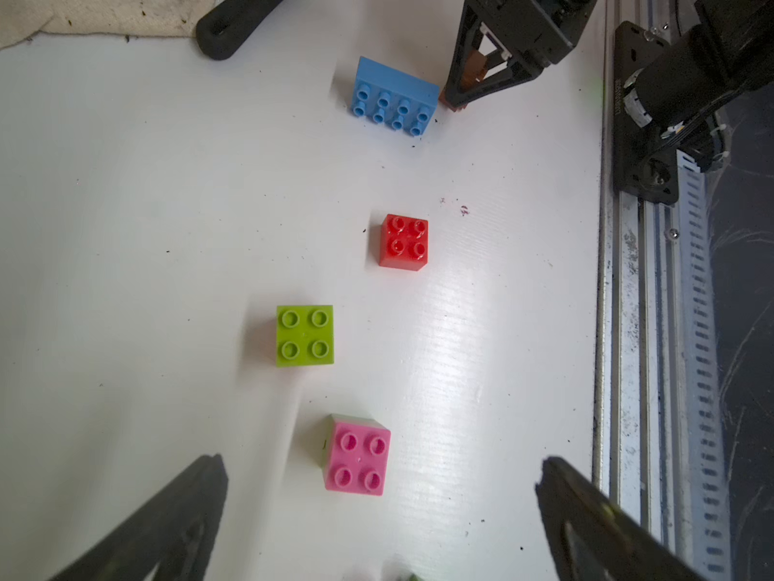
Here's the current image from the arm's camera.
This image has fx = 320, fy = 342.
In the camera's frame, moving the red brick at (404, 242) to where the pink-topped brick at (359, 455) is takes 2.8 cm left, 11.5 cm down and 5.1 cm back.
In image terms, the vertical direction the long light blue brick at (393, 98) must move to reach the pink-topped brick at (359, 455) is down.
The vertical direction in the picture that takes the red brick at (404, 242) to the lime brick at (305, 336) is down.
